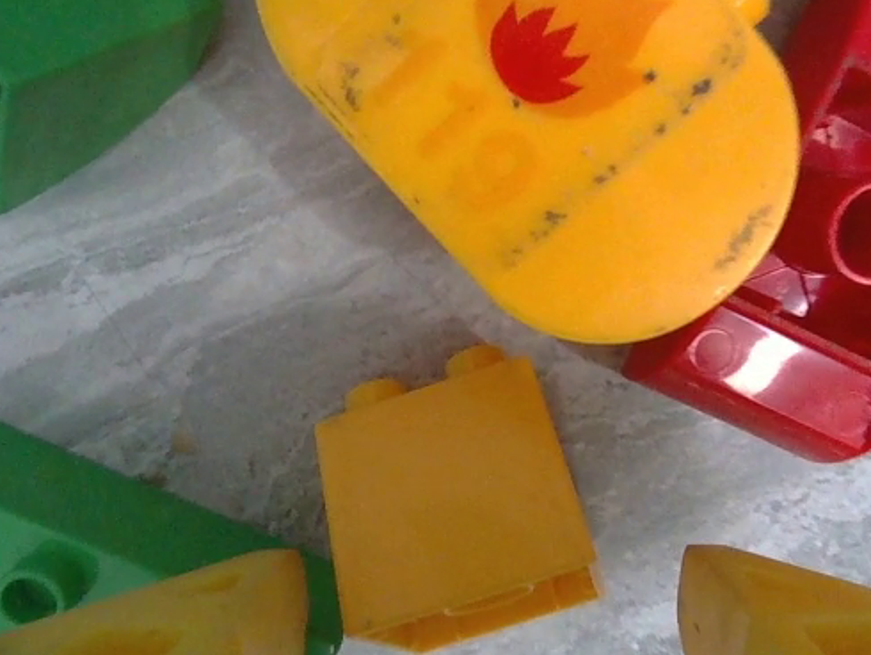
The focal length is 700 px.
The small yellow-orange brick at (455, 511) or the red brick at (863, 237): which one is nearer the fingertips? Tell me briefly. That's the small yellow-orange brick.
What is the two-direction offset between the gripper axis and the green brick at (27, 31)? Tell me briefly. Shift 4.8 centimeters left and 6.8 centimeters up.
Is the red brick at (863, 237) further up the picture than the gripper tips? Yes.
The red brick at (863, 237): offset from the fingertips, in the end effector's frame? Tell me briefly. It's 4.7 centimeters right, 4.4 centimeters up and 1.6 centimeters forward.
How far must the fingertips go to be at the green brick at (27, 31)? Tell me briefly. 8.4 centimeters, roughly.
